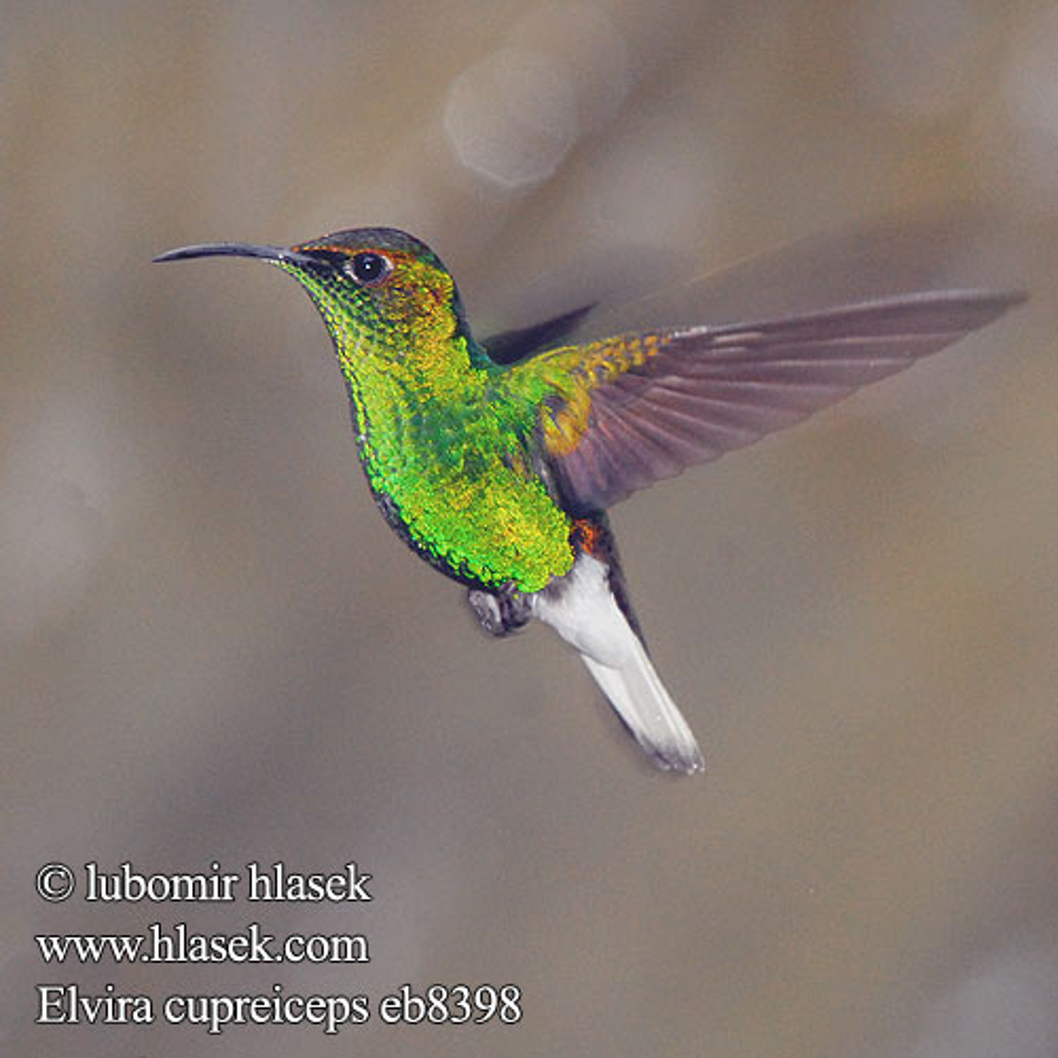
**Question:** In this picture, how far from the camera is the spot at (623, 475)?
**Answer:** It's roughly 185mm from the lens.

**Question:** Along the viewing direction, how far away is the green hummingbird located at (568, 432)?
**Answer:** Roughly 189mm from the viewpoint.

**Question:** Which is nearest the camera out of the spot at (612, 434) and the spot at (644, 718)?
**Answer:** The spot at (612, 434) is the nearer one.

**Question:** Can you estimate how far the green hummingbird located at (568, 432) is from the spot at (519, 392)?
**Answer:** Roughly 6mm in a straight line.

